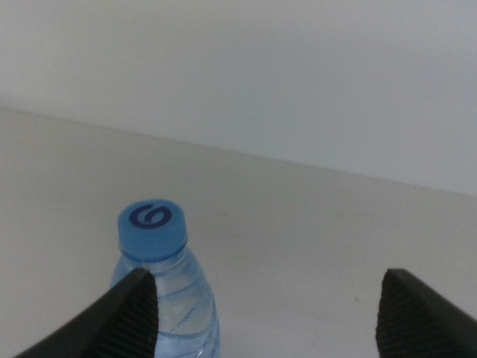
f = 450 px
The blue cap located at 151,222: how wide (cm)? Number only. 3.1
Find the distance between the blue cap located at 151,222 and the camera. (Unit: cm) Number only. 21.4
